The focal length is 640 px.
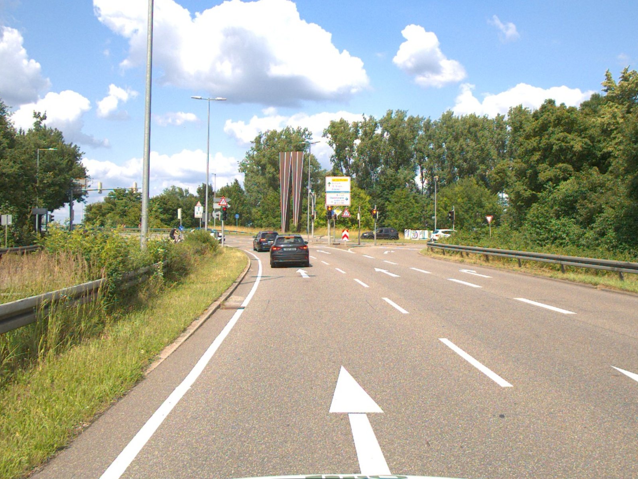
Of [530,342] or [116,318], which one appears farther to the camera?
[116,318]

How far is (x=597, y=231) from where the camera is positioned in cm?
2673

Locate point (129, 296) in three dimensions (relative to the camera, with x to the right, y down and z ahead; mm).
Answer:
(-3447, 989, 11748)

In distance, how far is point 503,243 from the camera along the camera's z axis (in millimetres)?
32774

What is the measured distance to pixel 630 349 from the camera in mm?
8696

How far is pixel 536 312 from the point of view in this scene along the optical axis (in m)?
12.6

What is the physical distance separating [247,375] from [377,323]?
4.57 m

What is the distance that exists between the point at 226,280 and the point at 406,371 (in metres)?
11.5

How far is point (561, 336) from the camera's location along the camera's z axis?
9.76 metres

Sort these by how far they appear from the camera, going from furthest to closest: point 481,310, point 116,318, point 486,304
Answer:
point 486,304 > point 481,310 > point 116,318

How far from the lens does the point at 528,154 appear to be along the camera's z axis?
51.4 meters

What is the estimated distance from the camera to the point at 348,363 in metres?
7.65

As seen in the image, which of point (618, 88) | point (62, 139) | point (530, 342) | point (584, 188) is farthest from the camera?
point (62, 139)

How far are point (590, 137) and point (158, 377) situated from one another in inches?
1657

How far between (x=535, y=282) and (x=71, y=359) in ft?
53.9

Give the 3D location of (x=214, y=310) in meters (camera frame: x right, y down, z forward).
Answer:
(-2.03, 1.31, 12.47)

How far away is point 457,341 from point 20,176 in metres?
43.7

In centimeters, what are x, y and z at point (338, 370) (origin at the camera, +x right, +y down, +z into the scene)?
(21, 139, 719)

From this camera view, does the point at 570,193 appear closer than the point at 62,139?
Yes

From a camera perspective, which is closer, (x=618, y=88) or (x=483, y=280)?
(x=483, y=280)

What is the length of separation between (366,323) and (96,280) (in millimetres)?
4443

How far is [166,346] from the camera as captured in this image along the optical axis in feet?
28.3

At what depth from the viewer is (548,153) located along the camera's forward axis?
49.6m
